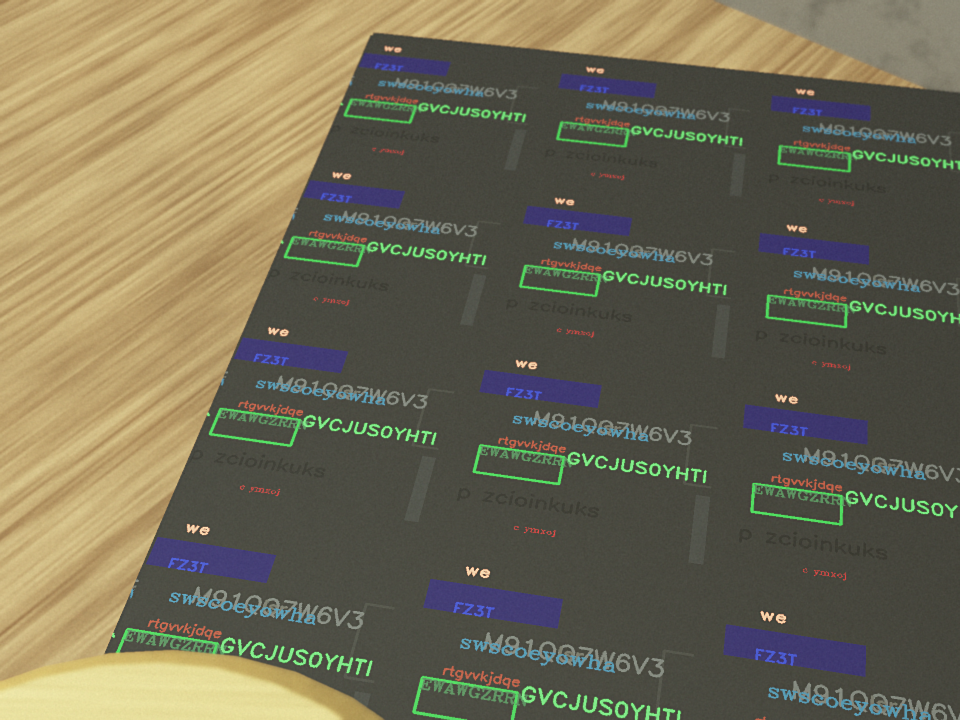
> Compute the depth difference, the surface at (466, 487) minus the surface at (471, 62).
About -3.9in.
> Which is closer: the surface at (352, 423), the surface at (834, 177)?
The surface at (352, 423).
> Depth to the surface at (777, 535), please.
About 10.8in.
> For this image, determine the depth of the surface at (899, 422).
About 11.5in.
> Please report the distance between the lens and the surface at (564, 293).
About 12.6in.
